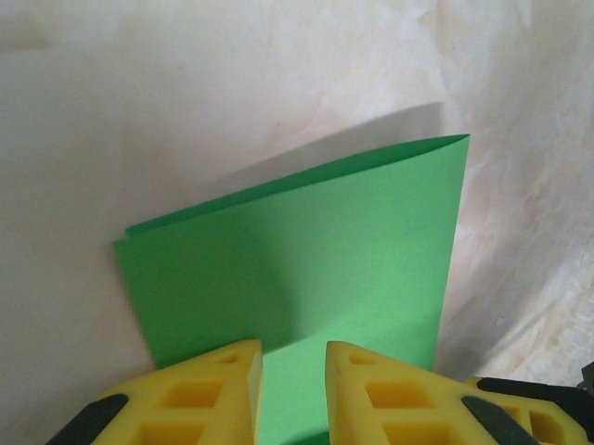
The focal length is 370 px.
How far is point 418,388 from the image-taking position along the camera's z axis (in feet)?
0.228

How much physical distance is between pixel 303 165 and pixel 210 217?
0.027m

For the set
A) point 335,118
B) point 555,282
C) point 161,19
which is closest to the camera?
point 161,19

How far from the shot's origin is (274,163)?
8.2 cm

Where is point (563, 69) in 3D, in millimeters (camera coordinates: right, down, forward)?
(118, -67, 156)

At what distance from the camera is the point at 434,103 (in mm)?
110

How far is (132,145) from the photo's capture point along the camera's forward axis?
2.51 inches

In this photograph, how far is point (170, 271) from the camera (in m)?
0.073

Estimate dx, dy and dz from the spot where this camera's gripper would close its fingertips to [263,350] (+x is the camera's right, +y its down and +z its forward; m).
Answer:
(-0.008, -0.001, 0.002)

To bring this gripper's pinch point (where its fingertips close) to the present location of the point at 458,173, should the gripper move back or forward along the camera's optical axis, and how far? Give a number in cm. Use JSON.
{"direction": "forward", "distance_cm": 2.1}

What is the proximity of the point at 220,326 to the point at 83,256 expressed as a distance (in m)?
0.034

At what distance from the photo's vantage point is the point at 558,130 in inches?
6.69

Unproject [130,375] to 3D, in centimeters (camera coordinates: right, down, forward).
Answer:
(-3.4, 3.1, 7.6)

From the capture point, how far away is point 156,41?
6.1 centimetres

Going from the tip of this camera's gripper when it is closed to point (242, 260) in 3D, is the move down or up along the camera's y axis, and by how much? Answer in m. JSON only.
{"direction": "up", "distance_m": 0.027}

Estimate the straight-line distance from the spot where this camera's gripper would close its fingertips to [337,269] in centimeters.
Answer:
2.6

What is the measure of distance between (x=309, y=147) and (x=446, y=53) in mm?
57

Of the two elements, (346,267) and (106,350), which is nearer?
(106,350)

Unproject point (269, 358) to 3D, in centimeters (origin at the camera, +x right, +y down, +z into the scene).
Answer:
(-0.6, 3.6, 9.8)

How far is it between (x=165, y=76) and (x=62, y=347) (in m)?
0.052

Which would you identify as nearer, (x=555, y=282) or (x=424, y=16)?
(x=424, y=16)

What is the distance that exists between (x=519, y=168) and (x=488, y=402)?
0.126m

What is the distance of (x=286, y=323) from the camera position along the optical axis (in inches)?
3.77

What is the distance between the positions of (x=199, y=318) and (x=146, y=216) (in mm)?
26

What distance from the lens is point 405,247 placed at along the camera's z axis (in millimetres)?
113

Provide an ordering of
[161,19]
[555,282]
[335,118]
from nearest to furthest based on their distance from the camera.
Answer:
[161,19] → [335,118] → [555,282]

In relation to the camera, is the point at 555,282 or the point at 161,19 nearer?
the point at 161,19
